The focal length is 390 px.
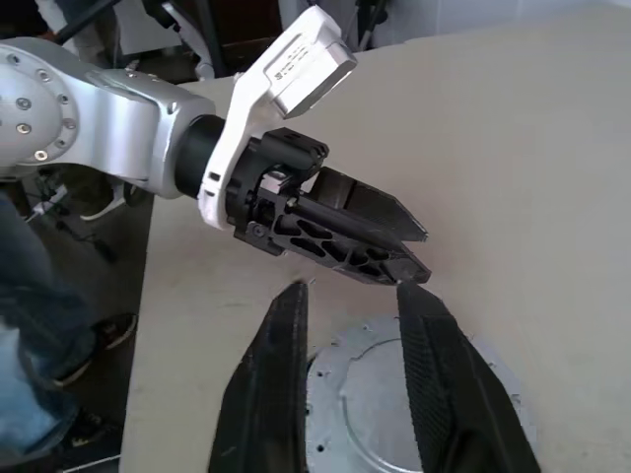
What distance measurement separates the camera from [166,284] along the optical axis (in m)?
0.282

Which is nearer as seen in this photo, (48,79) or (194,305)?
(48,79)

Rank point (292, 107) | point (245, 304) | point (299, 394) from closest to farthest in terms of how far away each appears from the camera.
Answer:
point (299, 394) < point (292, 107) < point (245, 304)

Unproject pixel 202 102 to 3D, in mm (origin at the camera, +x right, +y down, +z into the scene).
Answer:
(-56, -68, 198)

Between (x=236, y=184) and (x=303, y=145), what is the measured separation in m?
0.035

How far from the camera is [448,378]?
67mm

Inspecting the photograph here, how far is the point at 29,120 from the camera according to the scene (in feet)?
0.568

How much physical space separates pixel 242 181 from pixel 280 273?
0.367 ft

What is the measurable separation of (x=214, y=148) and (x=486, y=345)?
17.7cm

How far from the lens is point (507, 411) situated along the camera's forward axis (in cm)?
6.3

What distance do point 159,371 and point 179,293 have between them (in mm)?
59

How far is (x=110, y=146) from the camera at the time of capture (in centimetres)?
18.5

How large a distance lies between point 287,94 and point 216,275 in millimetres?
157

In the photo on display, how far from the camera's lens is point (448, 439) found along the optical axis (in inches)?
2.39

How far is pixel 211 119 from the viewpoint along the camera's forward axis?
19.6 centimetres

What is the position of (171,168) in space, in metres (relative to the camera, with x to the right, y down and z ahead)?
(-0.070, -0.034, 0.193)

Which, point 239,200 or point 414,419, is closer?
point 414,419

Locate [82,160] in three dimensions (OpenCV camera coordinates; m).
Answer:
(-0.114, -0.038, 0.191)

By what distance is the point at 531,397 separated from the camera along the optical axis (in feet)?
0.620

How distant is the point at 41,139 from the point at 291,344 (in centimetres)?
17.4

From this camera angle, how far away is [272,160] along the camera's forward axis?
172 mm

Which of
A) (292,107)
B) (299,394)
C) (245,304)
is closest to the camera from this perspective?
(299,394)

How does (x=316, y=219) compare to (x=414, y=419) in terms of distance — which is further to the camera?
(x=316, y=219)
